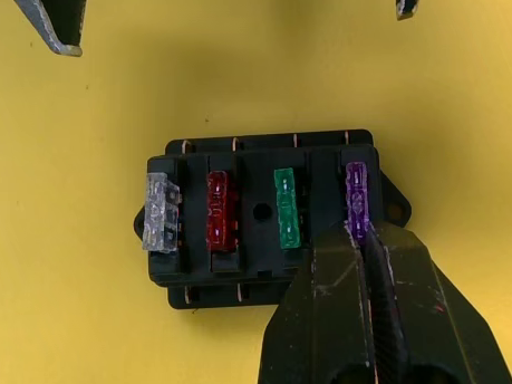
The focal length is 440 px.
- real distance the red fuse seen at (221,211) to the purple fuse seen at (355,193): 34 mm
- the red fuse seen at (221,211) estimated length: 20 mm
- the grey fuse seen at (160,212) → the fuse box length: 27 mm
